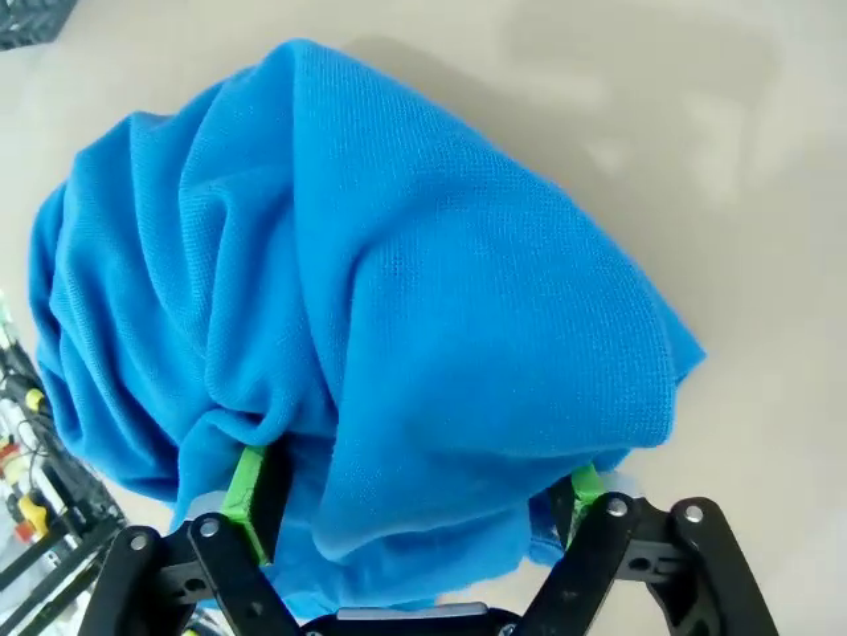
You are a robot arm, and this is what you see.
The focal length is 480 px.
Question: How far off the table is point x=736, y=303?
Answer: Approximately 0.0 inches.

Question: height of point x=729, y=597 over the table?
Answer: Approximately 3.2 inches.

